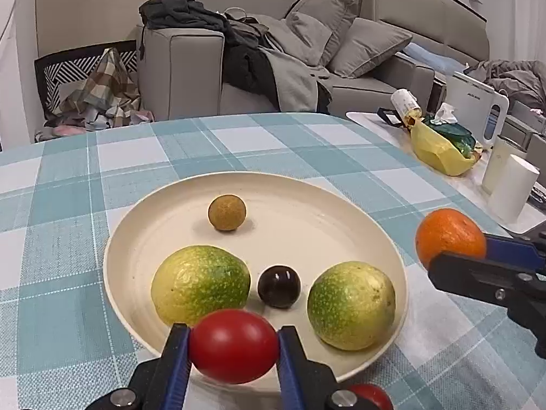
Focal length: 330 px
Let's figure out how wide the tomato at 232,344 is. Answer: 3.1 cm
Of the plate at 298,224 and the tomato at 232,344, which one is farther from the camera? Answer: the plate
